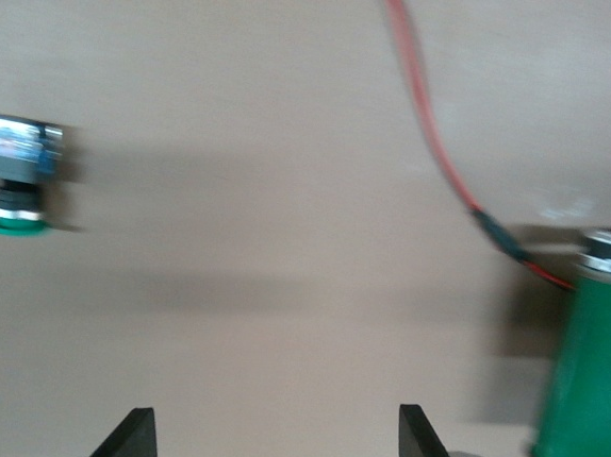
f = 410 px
**Is the green-capped switch located at <12, 175> positioned less than 23 inches from the arm's fingertips? (yes/no)**
yes

